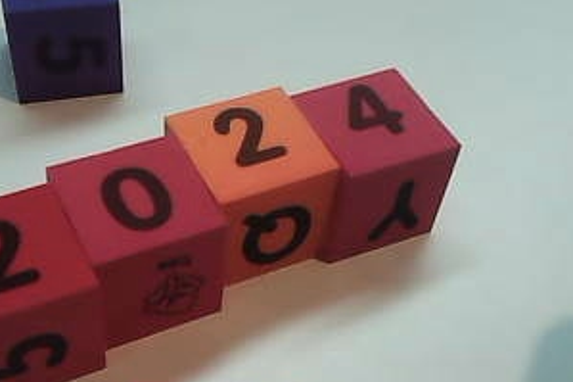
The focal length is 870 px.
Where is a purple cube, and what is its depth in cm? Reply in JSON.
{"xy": [60, 18], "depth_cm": 38.1}
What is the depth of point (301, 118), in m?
0.337
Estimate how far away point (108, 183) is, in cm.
31.0
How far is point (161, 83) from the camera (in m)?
0.425
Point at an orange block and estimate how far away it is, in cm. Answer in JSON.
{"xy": [252, 177], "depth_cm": 31.4}
